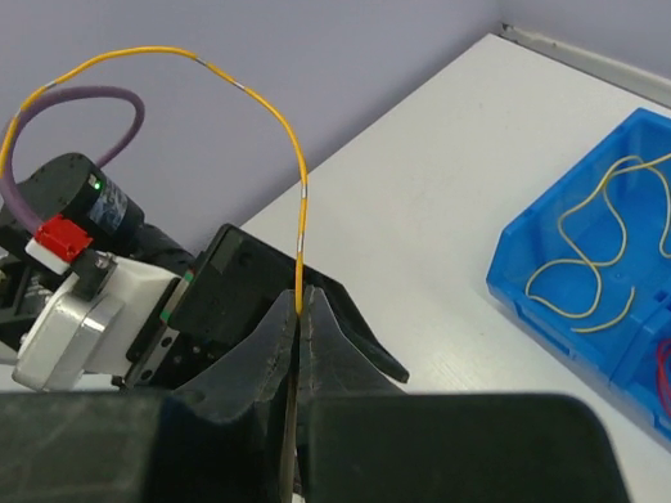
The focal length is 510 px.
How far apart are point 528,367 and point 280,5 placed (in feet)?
1.79

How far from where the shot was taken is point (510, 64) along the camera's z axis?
2.605 ft

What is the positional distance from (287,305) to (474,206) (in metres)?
0.59

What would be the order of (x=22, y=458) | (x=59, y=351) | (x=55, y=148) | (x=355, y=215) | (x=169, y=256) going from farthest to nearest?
(x=355, y=215) > (x=55, y=148) > (x=169, y=256) > (x=59, y=351) > (x=22, y=458)

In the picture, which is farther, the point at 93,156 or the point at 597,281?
the point at 93,156

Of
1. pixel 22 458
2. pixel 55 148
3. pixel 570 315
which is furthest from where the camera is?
pixel 55 148

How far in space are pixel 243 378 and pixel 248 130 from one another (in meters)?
0.72

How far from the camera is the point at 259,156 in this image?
2.618 ft

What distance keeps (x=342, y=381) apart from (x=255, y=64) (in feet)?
2.27

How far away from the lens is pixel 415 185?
736 millimetres

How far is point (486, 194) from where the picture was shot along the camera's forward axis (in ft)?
2.24

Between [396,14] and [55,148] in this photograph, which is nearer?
[55,148]

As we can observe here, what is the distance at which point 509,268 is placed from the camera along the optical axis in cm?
54.8

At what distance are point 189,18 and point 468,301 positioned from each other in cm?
49.1

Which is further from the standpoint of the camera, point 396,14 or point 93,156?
point 396,14

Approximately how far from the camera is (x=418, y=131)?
0.79 m

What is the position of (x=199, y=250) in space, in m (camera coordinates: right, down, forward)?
(-0.229, -0.003, 0.850)

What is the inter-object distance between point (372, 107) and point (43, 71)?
49.2 cm

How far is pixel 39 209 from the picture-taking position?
0.26 metres

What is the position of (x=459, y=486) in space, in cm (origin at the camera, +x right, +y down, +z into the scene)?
(0.7, 1.4, 3.1)

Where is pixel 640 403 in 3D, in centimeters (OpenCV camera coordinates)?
(26.1, 13.0, 44.2)

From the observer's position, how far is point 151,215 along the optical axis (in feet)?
2.50

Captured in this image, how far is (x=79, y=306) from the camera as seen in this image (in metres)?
0.22
